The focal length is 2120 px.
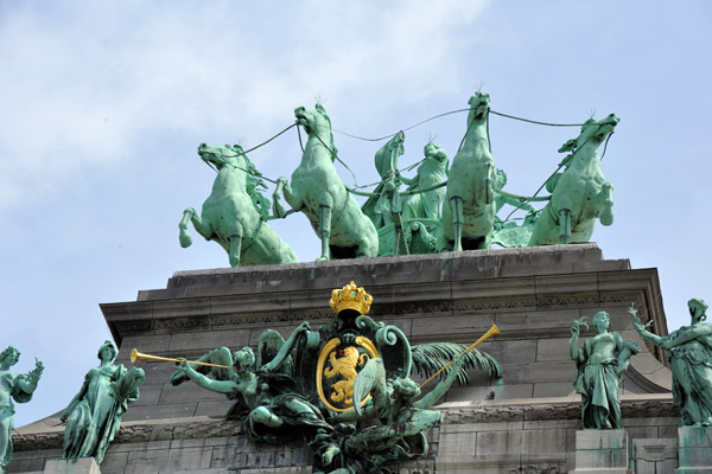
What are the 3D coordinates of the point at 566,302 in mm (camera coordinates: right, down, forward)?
(3069, 960, 30922)

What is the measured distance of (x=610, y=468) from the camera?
27203 mm

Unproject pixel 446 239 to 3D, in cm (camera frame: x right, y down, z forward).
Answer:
(149, 5, 3478)

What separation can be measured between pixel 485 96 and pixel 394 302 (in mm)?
5389

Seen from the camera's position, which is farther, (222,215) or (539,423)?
(222,215)

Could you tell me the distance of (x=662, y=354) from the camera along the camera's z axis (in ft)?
105

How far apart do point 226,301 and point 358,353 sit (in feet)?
11.5

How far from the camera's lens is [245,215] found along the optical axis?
1409 inches

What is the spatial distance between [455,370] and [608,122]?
8170 mm

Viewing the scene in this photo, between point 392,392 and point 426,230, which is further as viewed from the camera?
point 426,230

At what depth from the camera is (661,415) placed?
2806cm

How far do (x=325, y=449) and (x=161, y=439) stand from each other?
8.78 ft

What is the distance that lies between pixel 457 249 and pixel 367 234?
9.26ft

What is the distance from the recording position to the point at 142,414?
102 ft

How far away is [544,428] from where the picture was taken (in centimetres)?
2834

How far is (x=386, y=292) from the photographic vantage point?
103ft

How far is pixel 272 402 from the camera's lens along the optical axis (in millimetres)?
29344

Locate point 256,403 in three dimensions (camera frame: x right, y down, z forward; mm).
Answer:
(-1373, 2310, 29406)

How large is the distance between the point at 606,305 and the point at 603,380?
3.04 m

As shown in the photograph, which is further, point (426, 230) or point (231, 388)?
point (426, 230)

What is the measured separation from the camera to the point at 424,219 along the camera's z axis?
39.5 m
